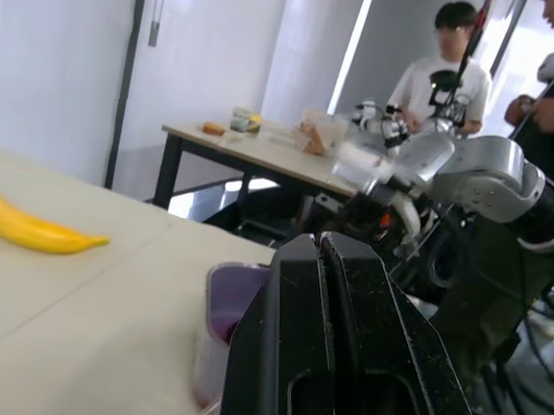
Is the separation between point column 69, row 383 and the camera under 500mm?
Yes

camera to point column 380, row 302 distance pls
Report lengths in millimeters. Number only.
66

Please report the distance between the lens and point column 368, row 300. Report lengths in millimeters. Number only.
66

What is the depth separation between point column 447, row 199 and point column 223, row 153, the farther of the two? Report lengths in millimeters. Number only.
903

